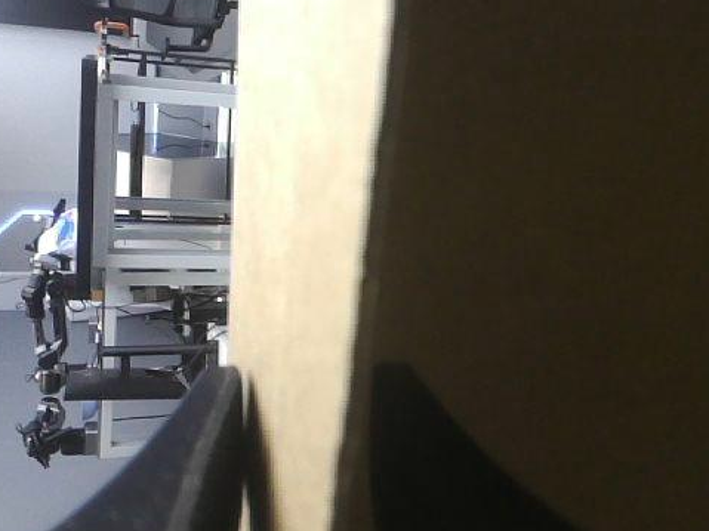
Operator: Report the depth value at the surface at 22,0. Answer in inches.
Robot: 156.7 in.
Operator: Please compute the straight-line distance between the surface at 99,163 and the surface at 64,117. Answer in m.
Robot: 2.584 m.
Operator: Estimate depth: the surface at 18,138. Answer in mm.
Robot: 4216 mm.
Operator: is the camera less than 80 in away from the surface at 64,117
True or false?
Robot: False.
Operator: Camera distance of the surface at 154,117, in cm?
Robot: 403.8 cm.
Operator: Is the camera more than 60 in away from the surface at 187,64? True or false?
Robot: True.
